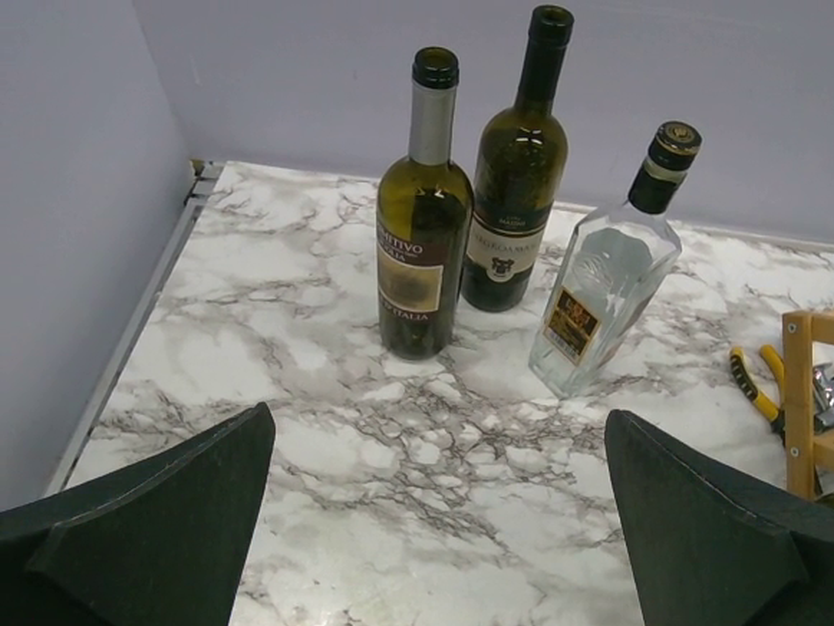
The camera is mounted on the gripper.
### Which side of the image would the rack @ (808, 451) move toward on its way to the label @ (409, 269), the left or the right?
left

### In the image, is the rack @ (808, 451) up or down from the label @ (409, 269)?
down

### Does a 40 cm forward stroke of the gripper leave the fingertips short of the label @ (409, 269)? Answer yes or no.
no

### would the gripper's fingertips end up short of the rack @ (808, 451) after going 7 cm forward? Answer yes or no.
yes

